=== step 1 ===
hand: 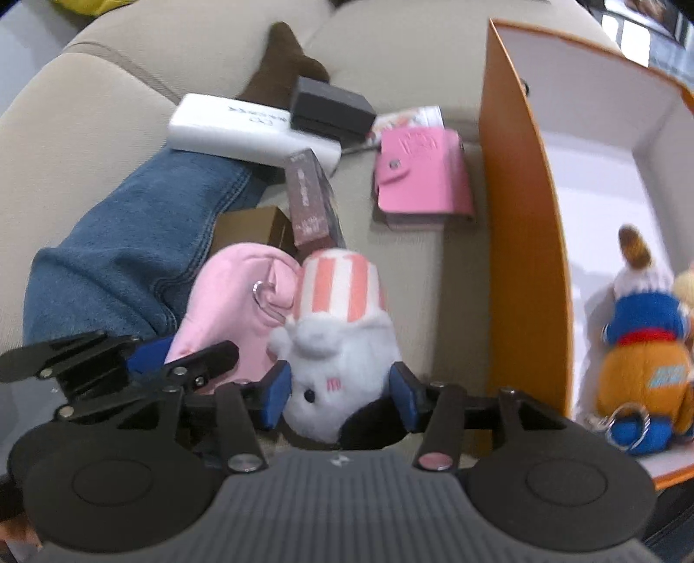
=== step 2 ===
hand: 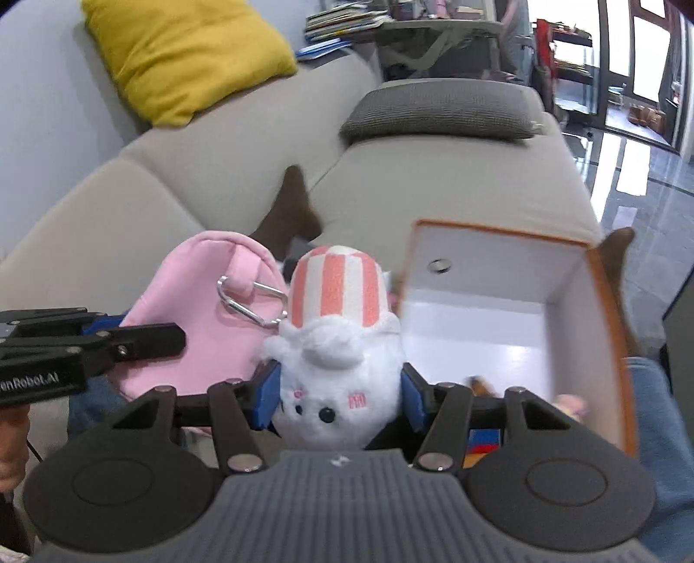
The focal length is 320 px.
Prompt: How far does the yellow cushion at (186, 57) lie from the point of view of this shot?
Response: Roughly 0.484 metres

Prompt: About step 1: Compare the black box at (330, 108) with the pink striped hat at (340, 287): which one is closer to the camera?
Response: The pink striped hat

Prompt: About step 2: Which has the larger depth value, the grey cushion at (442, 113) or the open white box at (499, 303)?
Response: The grey cushion

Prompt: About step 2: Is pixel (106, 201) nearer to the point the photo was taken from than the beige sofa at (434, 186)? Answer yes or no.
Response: Yes

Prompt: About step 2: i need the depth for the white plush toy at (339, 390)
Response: Roughly 0.123 metres

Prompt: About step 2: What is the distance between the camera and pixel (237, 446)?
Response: Roughly 0.063 metres

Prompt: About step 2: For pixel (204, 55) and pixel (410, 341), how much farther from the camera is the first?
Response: Roughly 0.117 metres

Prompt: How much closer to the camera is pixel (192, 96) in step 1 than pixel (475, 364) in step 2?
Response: 0.112 metres

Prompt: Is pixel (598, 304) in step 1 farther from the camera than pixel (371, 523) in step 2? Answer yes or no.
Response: Yes

